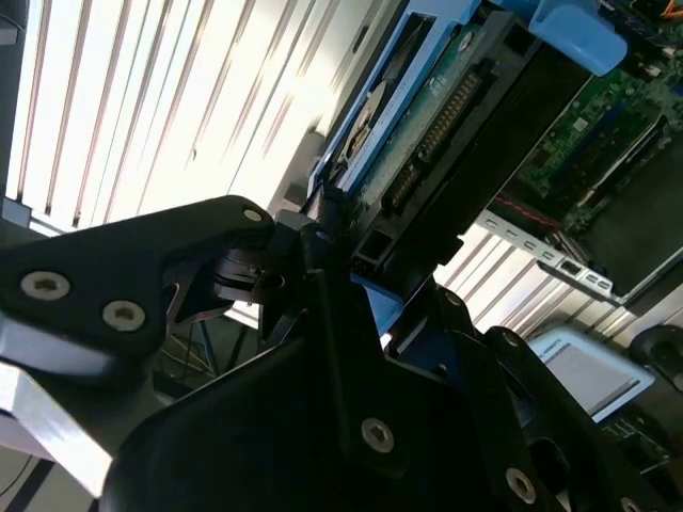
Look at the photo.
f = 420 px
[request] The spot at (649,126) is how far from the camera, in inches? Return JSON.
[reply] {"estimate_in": 16.1}
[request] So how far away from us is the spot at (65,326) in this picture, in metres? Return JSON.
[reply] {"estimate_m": 0.063}
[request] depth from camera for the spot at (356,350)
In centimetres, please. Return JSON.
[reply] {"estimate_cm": 8.2}
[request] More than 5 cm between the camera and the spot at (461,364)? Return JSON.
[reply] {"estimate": true}
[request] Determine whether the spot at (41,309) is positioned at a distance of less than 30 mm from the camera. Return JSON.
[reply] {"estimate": false}
